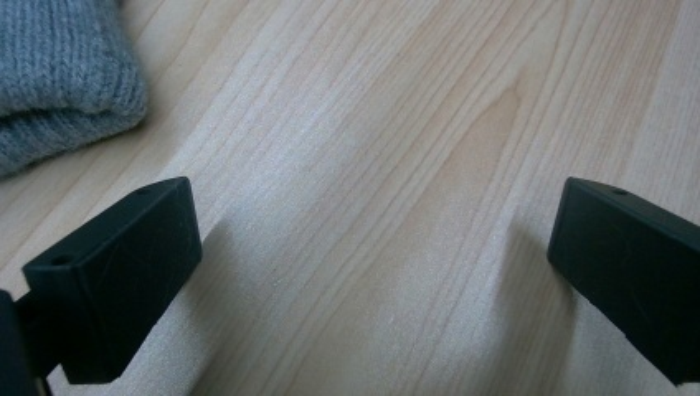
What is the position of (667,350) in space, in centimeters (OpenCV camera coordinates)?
(5.4, 2.6, 6.0)

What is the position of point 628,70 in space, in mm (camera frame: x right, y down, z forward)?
(95, -44, 121)

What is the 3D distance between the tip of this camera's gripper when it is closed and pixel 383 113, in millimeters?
29

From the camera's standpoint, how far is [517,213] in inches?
3.97

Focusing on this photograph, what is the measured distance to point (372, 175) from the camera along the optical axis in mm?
105

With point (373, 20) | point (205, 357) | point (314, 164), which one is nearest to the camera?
point (205, 357)

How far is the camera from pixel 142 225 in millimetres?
63

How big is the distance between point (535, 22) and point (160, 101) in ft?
0.436

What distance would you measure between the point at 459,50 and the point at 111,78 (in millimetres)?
107

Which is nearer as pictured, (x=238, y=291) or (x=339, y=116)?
(x=238, y=291)

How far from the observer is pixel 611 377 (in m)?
0.085

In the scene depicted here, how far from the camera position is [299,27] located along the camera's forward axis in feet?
0.415

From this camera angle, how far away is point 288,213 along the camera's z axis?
0.100m

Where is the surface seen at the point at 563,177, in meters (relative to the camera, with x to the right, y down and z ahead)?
(0.063, -0.006, 0.106)

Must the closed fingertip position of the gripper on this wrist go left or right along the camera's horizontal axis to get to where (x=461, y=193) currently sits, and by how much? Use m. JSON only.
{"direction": "right", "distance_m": 0.022}

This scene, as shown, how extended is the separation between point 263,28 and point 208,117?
0.040 metres

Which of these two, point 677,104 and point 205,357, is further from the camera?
point 677,104

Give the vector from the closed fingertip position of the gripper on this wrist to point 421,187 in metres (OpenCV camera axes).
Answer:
(0.011, -0.005, -0.008)

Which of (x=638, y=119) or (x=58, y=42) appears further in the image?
(x=638, y=119)

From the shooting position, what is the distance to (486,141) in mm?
110

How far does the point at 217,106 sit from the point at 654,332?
4.75 inches

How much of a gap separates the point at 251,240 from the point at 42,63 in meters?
0.067

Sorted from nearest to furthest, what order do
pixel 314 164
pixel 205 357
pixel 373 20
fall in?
pixel 205 357
pixel 314 164
pixel 373 20

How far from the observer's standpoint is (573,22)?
129 mm

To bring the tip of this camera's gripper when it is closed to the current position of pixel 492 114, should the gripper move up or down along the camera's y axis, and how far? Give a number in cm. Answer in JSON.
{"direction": "up", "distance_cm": 2.9}

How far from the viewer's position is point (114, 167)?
0.344 ft

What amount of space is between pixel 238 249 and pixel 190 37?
0.080 metres
